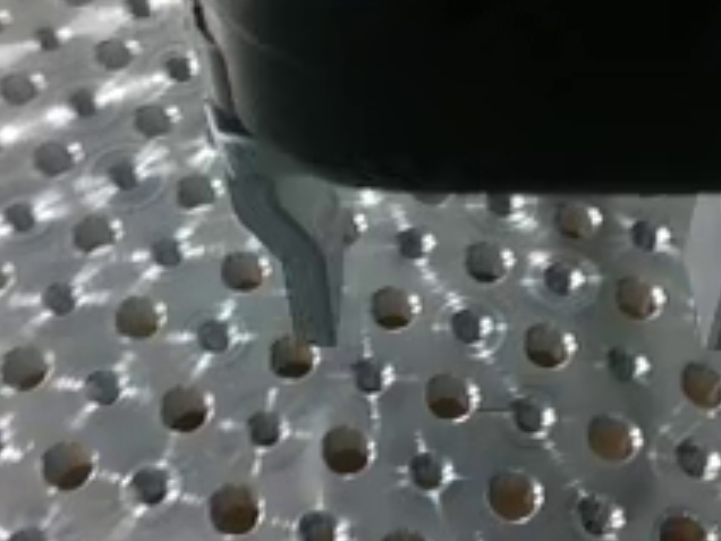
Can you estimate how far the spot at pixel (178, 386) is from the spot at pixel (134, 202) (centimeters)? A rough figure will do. 4 centimeters
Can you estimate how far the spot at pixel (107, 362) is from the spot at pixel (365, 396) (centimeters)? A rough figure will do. 4 centimeters
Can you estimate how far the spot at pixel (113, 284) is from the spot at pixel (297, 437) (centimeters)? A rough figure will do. 5 centimeters
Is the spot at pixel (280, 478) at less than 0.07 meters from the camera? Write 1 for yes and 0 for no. 0
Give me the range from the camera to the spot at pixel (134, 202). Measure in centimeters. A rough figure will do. 20 centimeters
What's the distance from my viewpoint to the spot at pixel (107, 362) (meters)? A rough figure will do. 0.18 meters
